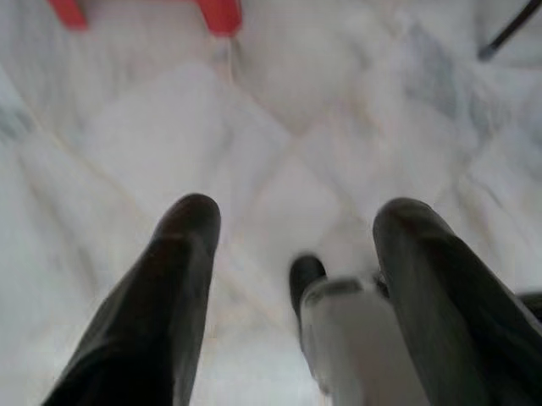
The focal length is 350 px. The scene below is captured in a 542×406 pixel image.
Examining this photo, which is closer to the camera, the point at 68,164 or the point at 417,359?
the point at 417,359

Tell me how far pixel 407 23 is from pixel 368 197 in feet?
1.137

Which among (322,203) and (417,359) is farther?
(322,203)

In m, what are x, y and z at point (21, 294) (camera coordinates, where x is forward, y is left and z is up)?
(0.616, 0.449, -0.165)

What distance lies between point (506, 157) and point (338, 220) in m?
0.350

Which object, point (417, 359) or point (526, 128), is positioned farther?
point (526, 128)

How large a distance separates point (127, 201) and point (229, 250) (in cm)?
20.4

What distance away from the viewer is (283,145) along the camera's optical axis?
0.639m

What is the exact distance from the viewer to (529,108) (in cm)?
67.2

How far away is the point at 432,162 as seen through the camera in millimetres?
654

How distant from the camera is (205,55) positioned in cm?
63.8

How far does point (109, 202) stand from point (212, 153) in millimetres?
205

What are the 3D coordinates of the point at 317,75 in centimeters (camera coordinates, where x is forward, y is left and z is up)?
(64.8, -8.1, 23.7)

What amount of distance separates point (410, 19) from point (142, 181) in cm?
59.2

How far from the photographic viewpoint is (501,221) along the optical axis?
2.163 ft

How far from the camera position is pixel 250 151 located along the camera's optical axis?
63.5 centimetres

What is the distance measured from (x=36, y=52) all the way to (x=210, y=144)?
35.6 centimetres

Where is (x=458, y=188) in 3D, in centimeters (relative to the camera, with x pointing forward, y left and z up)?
(65.5, -35.0, 2.7)

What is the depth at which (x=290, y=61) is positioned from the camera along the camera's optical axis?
2.122 feet

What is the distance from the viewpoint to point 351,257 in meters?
0.636

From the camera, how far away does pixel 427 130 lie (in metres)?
0.656
